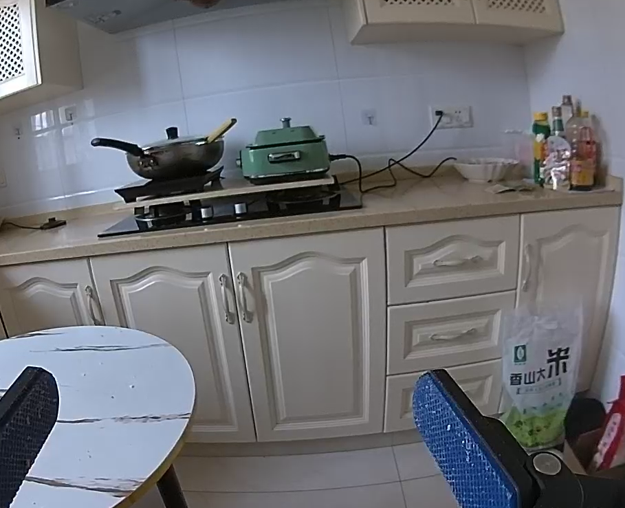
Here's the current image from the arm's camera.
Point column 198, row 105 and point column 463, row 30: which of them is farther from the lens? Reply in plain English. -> Point column 198, row 105.
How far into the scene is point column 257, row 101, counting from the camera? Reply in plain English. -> 1.535 m from the camera.
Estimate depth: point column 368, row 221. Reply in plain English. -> Estimated at 1.083 m.
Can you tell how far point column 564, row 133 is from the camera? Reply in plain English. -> It's about 1.156 m away.
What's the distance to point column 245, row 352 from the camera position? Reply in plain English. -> About 1.185 m.
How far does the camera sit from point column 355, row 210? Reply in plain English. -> That's 1.126 m.
